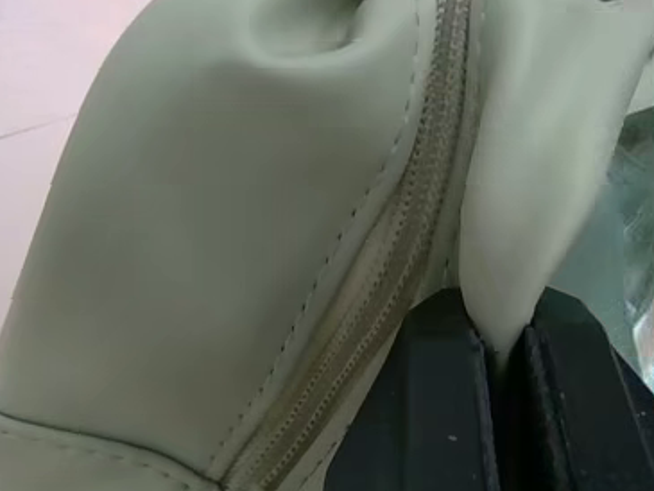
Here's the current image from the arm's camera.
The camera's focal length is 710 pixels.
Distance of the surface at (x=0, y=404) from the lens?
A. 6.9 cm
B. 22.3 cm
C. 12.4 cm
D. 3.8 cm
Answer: C. 12.4 cm
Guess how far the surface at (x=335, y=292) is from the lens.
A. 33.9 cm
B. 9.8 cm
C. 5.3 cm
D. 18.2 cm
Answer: B. 9.8 cm
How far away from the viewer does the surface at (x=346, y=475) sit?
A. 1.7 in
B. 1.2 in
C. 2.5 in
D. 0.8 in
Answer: C. 2.5 in
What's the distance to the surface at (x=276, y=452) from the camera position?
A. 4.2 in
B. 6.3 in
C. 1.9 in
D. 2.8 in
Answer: A. 4.2 in
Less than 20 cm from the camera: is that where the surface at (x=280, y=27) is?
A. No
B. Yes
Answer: B. Yes
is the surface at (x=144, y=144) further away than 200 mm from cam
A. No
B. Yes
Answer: A. No
